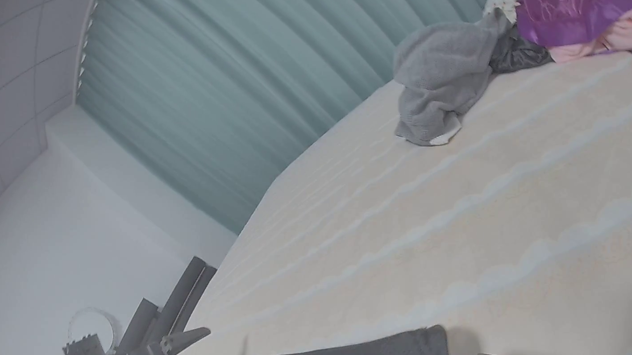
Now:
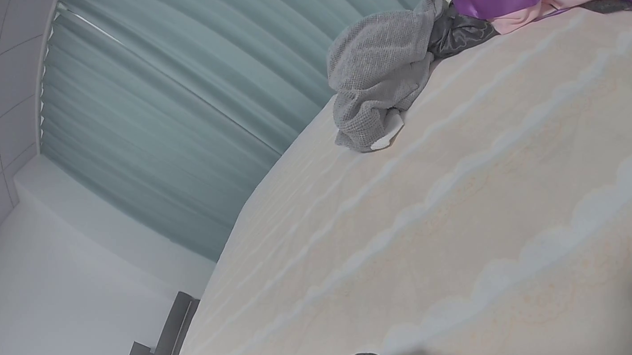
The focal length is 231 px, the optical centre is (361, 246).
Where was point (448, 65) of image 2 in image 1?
[506, 81]
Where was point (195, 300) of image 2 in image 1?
[210, 267]
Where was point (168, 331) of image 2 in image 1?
[179, 292]
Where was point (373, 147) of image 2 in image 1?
[432, 142]
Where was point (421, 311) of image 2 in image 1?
[478, 273]
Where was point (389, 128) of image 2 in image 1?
[448, 128]
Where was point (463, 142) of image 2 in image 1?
[518, 151]
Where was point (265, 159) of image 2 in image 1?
[302, 140]
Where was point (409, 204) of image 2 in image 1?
[469, 193]
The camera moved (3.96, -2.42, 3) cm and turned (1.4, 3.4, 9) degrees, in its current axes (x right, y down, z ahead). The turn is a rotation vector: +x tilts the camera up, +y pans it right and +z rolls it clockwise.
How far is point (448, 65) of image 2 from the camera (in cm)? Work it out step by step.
In image 1: (506, 81)
Lens distortion: too large to triangulate
Depth ≈ 24.5 cm
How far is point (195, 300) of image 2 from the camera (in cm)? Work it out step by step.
In image 1: (210, 267)
Lens distortion: too large to triangulate
Depth ≈ 203.7 cm
